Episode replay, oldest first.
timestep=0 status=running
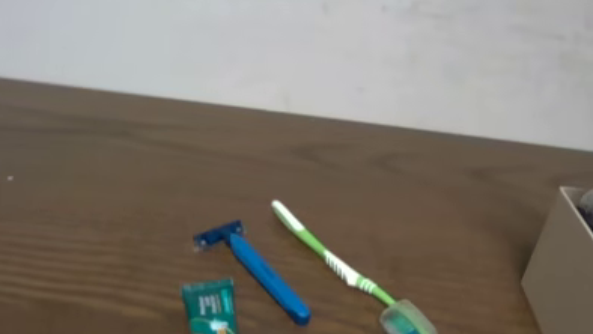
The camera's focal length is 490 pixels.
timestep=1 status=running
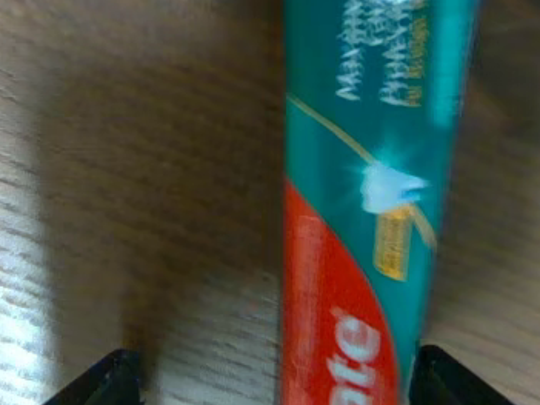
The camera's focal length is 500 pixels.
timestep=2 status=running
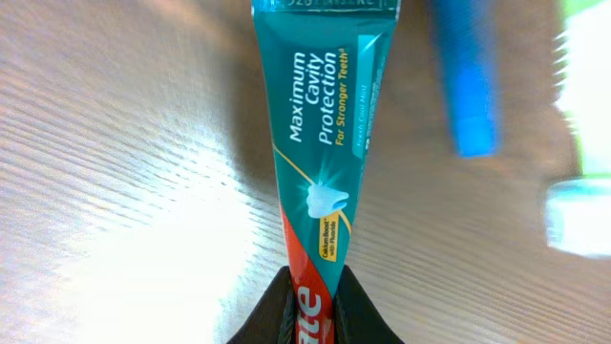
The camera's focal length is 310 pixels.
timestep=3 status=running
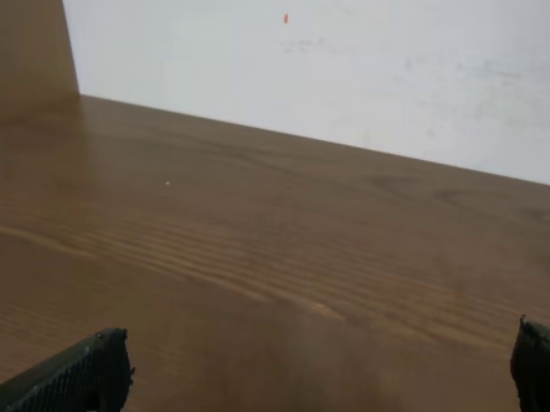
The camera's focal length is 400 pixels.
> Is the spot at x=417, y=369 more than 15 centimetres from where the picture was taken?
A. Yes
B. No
A. Yes
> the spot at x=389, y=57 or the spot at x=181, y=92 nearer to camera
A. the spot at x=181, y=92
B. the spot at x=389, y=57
B. the spot at x=389, y=57
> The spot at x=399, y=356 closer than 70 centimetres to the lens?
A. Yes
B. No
A. Yes
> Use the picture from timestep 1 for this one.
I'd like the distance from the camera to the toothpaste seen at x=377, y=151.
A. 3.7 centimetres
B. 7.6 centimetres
B. 7.6 centimetres
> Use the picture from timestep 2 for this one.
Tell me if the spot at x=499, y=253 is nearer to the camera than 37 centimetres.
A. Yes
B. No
A. Yes
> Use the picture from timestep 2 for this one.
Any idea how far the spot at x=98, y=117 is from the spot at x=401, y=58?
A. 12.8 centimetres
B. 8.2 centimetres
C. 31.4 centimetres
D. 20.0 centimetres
A. 12.8 centimetres
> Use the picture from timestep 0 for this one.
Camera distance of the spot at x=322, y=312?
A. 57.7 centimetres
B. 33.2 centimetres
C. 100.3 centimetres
B. 33.2 centimetres
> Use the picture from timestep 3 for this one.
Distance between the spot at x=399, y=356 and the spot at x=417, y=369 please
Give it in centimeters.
1.5 centimetres.
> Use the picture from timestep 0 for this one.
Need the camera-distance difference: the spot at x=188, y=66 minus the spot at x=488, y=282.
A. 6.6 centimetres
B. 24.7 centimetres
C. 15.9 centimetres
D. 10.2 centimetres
B. 24.7 centimetres
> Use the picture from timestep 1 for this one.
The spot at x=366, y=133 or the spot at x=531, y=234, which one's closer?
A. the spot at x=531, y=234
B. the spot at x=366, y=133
B. the spot at x=366, y=133
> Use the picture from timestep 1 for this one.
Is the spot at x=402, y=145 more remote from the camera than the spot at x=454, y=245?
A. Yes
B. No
B. No
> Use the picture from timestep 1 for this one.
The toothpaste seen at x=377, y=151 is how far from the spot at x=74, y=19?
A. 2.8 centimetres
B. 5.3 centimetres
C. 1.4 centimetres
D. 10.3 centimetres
B. 5.3 centimetres
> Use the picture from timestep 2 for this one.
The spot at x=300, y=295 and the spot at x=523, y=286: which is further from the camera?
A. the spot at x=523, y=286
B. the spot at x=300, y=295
A. the spot at x=523, y=286
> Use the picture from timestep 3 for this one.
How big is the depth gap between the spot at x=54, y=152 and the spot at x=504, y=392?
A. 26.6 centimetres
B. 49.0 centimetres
A. 26.6 centimetres
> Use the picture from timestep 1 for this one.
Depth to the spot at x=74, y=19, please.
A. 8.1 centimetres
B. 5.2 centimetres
A. 8.1 centimetres
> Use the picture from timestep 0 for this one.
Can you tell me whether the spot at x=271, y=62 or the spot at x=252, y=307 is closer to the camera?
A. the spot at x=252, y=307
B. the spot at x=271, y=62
A. the spot at x=252, y=307
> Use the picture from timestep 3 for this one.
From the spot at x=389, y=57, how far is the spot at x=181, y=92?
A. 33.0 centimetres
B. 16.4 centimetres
A. 33.0 centimetres
